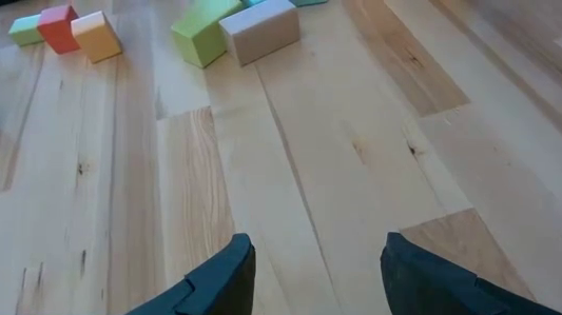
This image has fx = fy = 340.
Operator: To tow the beige block at x=94, y=33 further from the centre of the photo, which side of it should the rope be tied to, left or right? Answer in JSON.
Robot: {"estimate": "left"}
Operator: If this photo were mirrored left to right, would the beige block at x=94, y=33 end up on the right half? Answer in JSON.
Robot: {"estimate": "yes"}
Operator: Would turning the camera right swing it toward or away from the red block at x=56, y=17? Answer in JSON.
Robot: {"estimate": "away from"}
